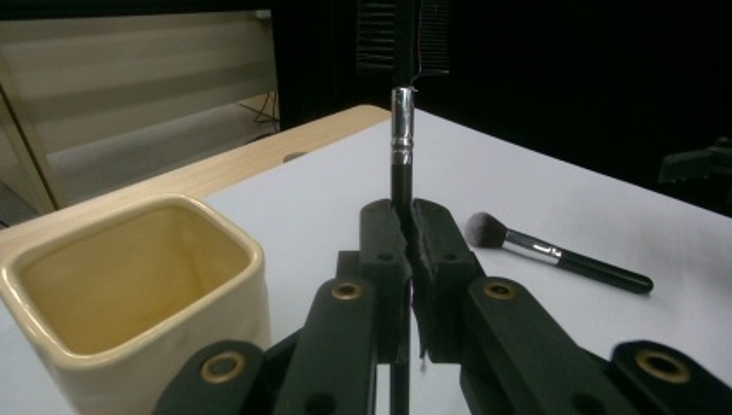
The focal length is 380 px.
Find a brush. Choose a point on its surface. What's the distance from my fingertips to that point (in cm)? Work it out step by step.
Where the fingertips would meet: at (398, 232), depth ≈ 11.4 cm
Brush: at (489, 234), depth ≈ 34.9 cm
Ahead = object depth − fingertip depth = 34.9 − 11.4 = 23.5 cm
Right of the fingertips ≈ 10.5 cm
Down from the fingertips ≈ 1.7 cm
Distance = √(ahead² + right² + down²) = √(23.5² + 10.5² + 1.7²) = 25.8 cm
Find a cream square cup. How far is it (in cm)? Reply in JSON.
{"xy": [128, 291], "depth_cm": 19.6}
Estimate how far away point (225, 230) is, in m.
0.177
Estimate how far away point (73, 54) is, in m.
1.121
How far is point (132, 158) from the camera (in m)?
1.507
